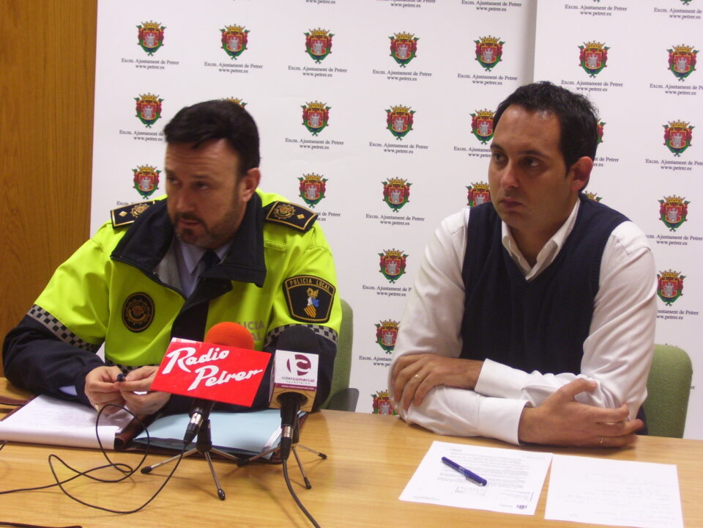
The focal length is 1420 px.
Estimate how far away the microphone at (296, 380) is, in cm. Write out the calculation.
Opposite edges: (301, 325), (294, 442)
Real size across the line of sight ≈ 19.0 cm
Size in pixels = √((301 − 294)² + (442 − 325)²) = 117 px
Depth = focal length × real size ÷ size in pixels = 1420 × 19.0 ÷ 117 = 230.6 cm
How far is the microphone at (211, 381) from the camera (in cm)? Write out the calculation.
Opposite edges: (152, 389), (249, 331)
Real size across the line of sight ≈ 18.1 cm
Size in pixels = √((249 − 152)² + (389 − 331)²) = 113 px
Depth = focal length × real size ÷ size in pixels = 1420 × 18.1 ÷ 113 = 227.5 cm
